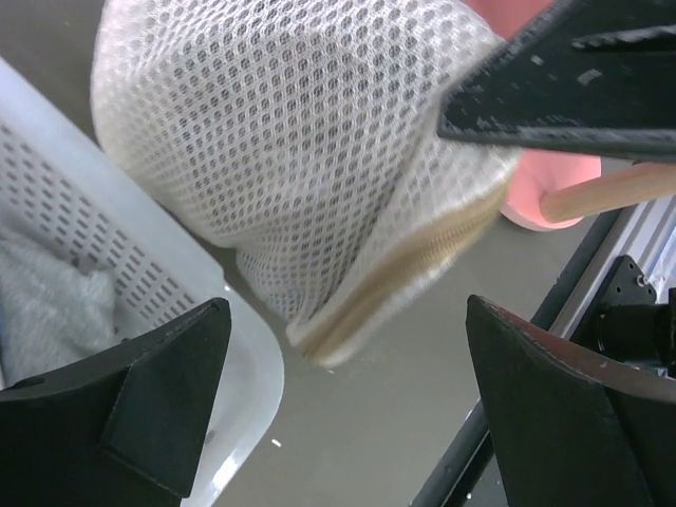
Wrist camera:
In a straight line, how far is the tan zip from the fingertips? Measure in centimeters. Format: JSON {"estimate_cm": 3.9}
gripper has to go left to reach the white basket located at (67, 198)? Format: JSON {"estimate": true}
